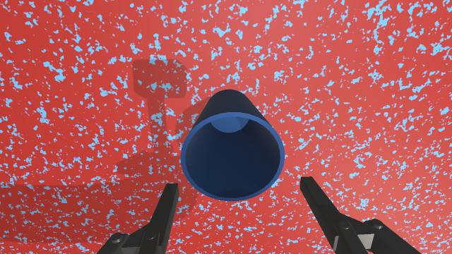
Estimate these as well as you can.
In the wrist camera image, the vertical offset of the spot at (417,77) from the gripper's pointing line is 2.0 in up.
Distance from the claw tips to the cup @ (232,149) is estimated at 2.8 in.
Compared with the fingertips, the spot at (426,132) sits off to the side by 8.3 in to the right.
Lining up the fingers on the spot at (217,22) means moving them 0.5 in to the left and 3.9 in up.
